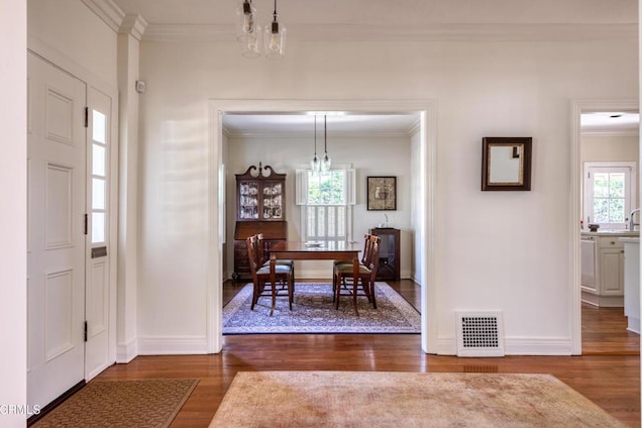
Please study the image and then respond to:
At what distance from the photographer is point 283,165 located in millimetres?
6485

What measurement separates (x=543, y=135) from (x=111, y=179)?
11.3ft

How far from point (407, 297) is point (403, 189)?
2207 mm

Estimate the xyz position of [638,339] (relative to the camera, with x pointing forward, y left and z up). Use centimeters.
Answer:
(336, -291, -115)

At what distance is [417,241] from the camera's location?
6066 mm

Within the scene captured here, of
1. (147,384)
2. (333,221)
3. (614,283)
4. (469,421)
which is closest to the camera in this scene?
(469,421)

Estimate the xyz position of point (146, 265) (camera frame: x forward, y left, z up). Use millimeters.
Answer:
(3031, 1437, -429)

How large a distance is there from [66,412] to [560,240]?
367 centimetres

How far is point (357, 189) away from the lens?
6.55 metres

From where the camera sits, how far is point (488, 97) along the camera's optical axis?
3.04 m

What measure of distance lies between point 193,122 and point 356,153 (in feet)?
12.7

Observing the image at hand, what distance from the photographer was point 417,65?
306cm

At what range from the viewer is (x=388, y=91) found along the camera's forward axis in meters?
3.07

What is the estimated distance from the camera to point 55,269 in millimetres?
2211

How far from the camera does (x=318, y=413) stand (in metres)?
2.10

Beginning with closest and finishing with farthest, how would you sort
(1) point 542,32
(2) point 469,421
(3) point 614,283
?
(2) point 469,421
(1) point 542,32
(3) point 614,283

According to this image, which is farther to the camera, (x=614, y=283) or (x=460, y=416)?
(x=614, y=283)

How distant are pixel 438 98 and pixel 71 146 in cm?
272

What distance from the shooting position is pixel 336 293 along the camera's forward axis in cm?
455

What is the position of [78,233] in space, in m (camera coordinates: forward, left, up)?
(2.42, 1.60, -0.13)

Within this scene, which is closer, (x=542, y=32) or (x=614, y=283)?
(x=542, y=32)

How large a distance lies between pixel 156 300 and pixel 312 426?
174 cm

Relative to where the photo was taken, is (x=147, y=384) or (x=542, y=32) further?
(x=542, y=32)
